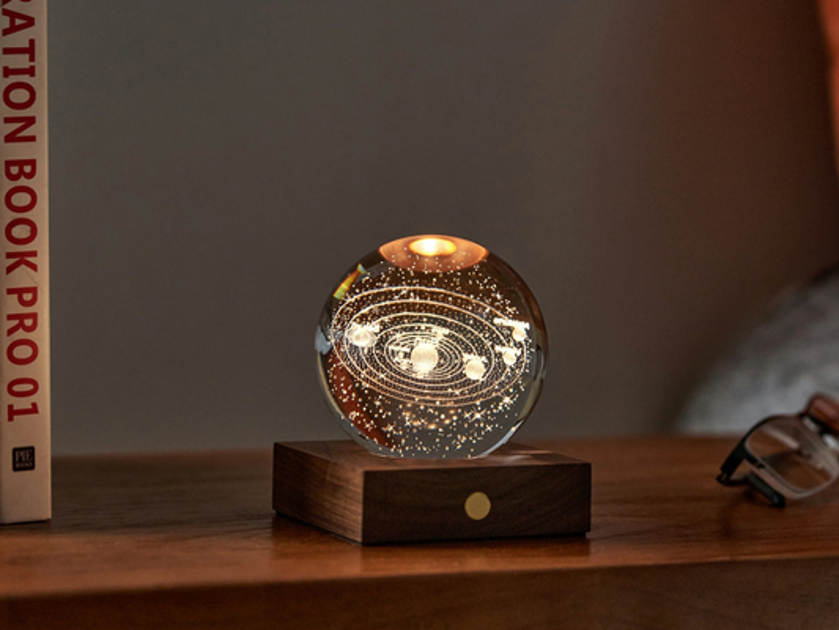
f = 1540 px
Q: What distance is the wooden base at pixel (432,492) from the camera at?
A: 20.6 in or so.
